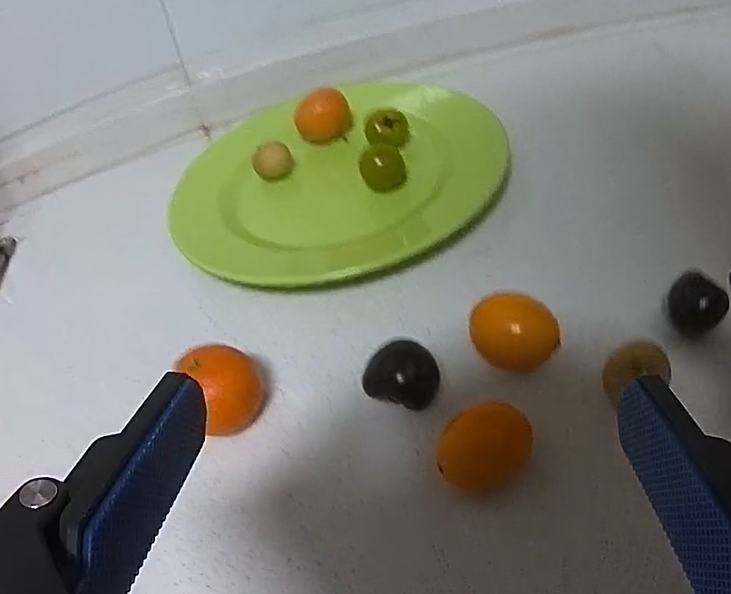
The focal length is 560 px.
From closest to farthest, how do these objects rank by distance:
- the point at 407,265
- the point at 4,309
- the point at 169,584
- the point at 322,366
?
1. the point at 169,584
2. the point at 322,366
3. the point at 407,265
4. the point at 4,309

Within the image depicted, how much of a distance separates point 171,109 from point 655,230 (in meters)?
0.387

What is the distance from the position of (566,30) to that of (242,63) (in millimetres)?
310

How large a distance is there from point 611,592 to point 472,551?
0.051 m

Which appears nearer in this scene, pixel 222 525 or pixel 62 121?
pixel 222 525

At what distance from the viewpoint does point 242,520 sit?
20.5 cm

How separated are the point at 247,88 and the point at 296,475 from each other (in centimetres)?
34.6

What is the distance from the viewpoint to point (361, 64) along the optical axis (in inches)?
17.94

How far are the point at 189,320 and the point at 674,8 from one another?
0.565 metres

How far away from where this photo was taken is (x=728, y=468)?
0.239ft

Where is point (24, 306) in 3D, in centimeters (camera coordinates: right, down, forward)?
(-23.6, 1.3, 33.5)

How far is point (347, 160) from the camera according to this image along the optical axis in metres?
0.365

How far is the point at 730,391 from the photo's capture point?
0.192 metres

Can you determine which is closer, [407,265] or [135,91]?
[407,265]

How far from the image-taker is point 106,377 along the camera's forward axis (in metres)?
0.274

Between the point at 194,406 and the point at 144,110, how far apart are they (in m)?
0.403

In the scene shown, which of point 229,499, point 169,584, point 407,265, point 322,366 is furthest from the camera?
point 407,265

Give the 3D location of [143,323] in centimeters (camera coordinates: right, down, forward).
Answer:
(-12.5, 1.7, 29.8)

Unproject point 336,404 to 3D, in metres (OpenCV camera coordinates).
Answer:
(-0.013, 0.046, 0.236)

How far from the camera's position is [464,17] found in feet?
1.464

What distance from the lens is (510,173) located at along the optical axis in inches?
12.90

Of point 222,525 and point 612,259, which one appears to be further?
point 612,259

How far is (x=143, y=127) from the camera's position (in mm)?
444
